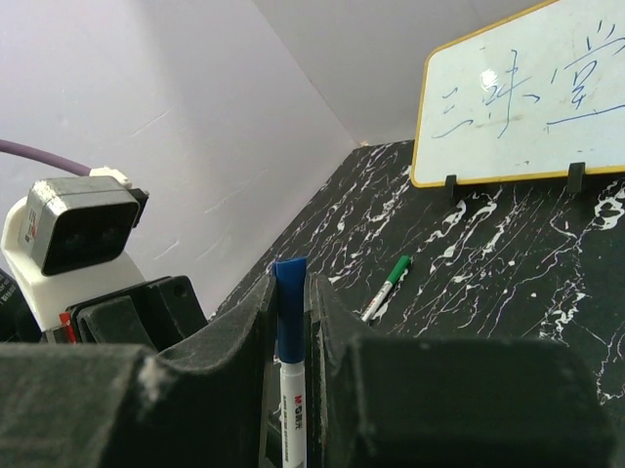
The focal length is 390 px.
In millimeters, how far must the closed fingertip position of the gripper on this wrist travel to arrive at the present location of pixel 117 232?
104

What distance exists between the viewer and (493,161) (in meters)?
0.462

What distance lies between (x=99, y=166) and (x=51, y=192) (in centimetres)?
56.6

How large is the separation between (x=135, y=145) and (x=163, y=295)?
57.5 centimetres

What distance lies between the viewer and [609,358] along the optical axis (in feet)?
0.912

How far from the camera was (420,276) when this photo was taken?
46.2cm

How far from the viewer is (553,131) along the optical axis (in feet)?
1.351

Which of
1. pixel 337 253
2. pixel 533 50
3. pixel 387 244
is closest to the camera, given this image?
pixel 533 50

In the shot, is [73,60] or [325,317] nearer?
[325,317]

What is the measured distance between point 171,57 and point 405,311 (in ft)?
2.007

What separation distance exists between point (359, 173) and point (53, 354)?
0.771m

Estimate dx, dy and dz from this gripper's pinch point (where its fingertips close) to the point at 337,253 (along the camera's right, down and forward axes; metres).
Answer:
(0.047, 0.009, 0.466)

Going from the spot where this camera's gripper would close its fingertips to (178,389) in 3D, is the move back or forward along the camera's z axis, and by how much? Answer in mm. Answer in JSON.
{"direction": "back", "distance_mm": 113}

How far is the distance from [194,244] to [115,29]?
39.7 centimetres

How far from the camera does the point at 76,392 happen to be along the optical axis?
30 mm

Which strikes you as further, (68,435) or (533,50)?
(533,50)

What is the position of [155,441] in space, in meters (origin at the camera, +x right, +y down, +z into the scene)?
(-0.013, 0.017, 0.032)

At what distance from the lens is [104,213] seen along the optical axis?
0.585ft

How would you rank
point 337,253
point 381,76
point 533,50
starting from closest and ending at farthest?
point 533,50 < point 337,253 < point 381,76

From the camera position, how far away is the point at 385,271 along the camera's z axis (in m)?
0.509

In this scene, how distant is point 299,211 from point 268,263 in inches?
6.15

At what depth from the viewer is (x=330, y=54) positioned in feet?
2.446

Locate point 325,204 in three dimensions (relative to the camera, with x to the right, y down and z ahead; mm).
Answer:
(25, -68, 779)

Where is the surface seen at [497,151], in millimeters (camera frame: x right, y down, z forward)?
(222, -104, 460)

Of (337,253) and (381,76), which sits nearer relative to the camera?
(337,253)

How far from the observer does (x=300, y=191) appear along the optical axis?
85.8 cm

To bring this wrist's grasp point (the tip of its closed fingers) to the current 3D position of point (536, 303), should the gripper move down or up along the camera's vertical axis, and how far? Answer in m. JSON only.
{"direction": "down", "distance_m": 0.043}
